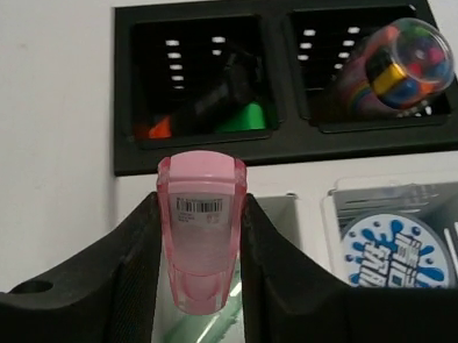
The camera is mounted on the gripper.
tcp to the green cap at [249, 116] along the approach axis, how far Around 9.4 centimetres forward.
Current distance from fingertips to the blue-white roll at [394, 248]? Looks like 13.8 centimetres.
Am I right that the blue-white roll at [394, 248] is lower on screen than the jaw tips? Yes.
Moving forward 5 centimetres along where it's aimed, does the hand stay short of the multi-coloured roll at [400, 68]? Yes
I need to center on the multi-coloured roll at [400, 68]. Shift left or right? Right for the multi-coloured roll at [400, 68].
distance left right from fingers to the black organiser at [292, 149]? 4.1 centimetres to the right, roughly.
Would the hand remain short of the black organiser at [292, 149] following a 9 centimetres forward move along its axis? No
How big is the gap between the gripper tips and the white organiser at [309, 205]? The gap is 8.2 centimetres.
